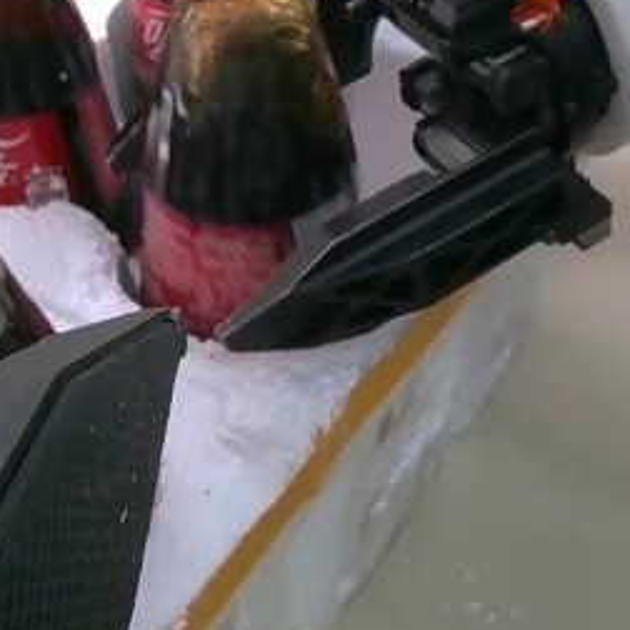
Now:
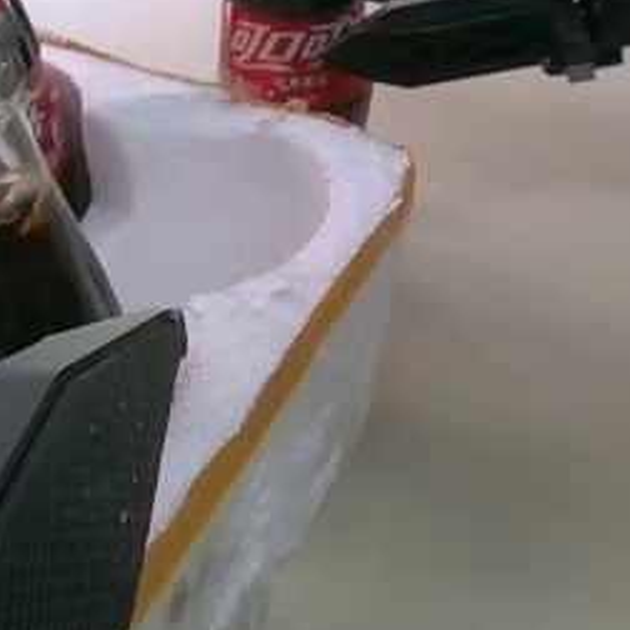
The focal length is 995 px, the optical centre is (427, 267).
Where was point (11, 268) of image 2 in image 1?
[291, 123]
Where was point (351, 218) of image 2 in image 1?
hidden
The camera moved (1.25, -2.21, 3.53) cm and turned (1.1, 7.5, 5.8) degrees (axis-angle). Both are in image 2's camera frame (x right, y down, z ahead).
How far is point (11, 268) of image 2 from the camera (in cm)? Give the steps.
In image 1: (291, 123)
Lens distortion: small
Corrected for the turn = (291, 123) rotated by (-1.1, -7.5, -5.8) degrees = (142, 160)
Disparity in x = 142 - 11 = 131 px
Pixels from centre = 142 - 427 = -285 px
Depth = (focal length * move right - pixels from centre * move ahead) / disparity = (995 * 1.25 - (-285) * 3.53) / 131 = (1243.75 - (-1006.05)) / 131 = 2249.8 / 131 = 17.2 cm
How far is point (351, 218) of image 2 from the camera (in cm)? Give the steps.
In image 1: hidden, so can't triangulate
Depth: about 25.2 cm
